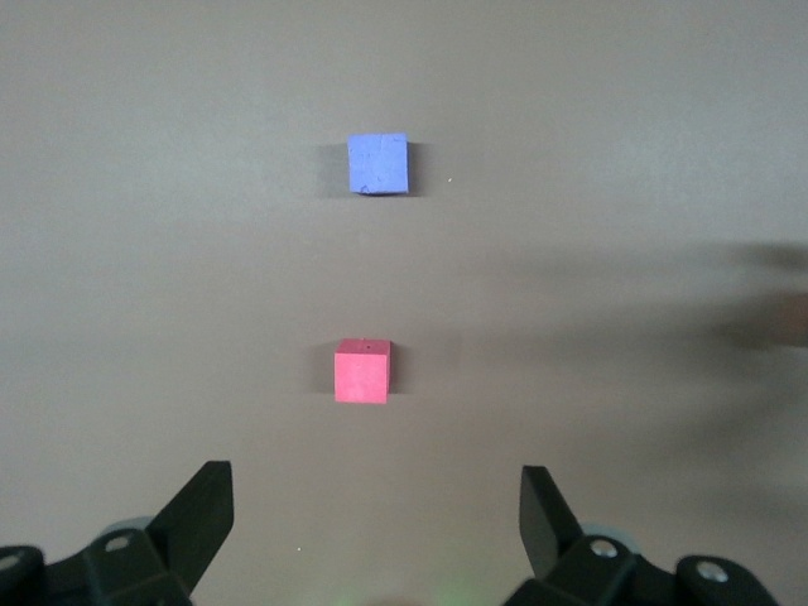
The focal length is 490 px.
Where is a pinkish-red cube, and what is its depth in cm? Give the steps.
Location: (362, 371)
Edges: (362, 338), (362, 403)
Size in pixels = 403 - 338 = 65 px
Actual size ~ 7.7 cm
Depth = focal length * actual size / size in pixels = 490 * 7.7 / 65 = 58.0 cm
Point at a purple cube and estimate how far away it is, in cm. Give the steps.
Location: (379, 166)
Edges: (347, 164), (409, 164)
Size in pixels = 409 - 347 = 62 px
Actual size ~ 6.5 cm
Depth = focal length * actual size / size in pixels = 490 * 6.5 / 62 = 51.4 cm
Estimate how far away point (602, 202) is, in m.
0.57
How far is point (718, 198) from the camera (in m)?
0.57
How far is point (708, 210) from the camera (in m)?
0.57
